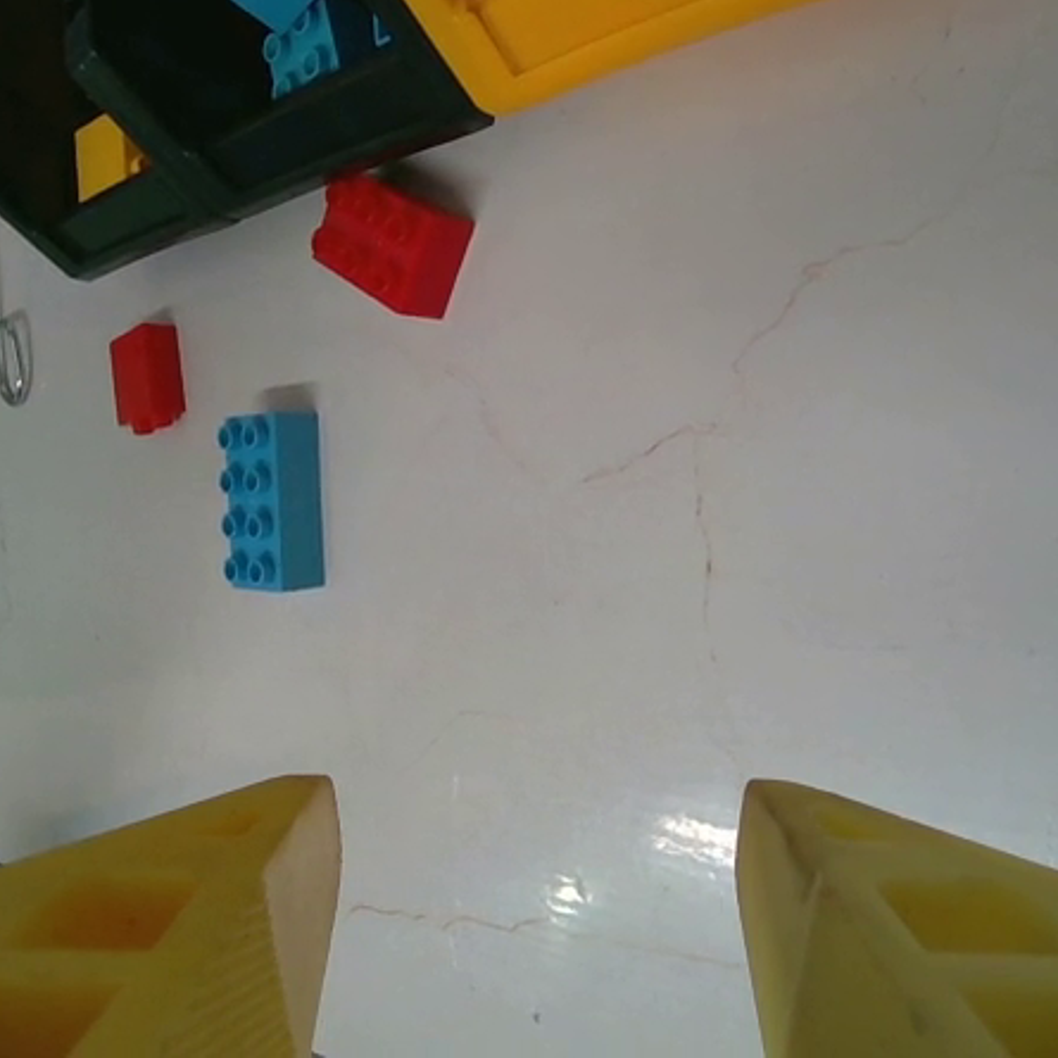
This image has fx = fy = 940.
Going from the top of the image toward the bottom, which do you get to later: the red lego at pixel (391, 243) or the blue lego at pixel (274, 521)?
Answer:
the blue lego
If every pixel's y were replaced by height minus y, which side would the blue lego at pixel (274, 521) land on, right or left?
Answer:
left
